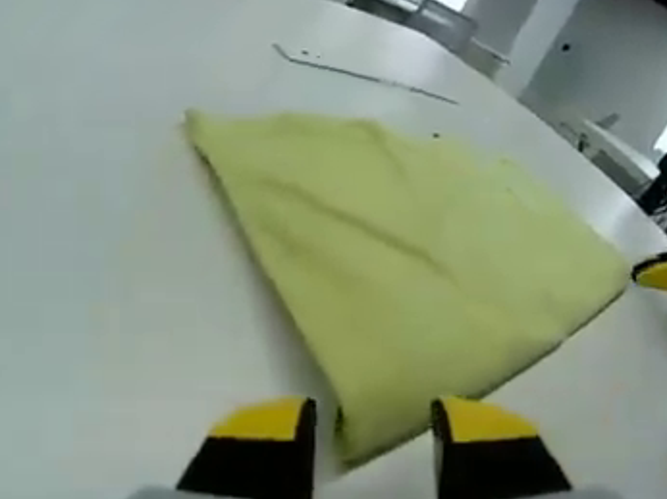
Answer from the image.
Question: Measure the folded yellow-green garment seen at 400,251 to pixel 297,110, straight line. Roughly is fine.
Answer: Approximately 0.16 meters

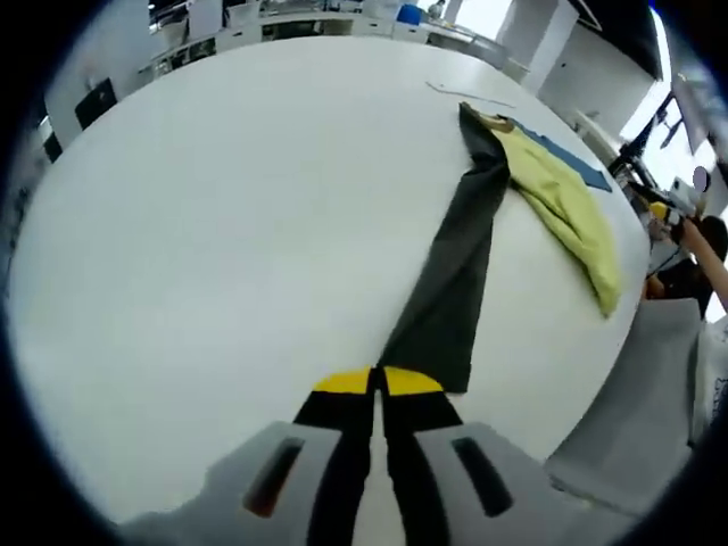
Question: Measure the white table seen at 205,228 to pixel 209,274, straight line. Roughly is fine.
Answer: Approximately 0.05 meters

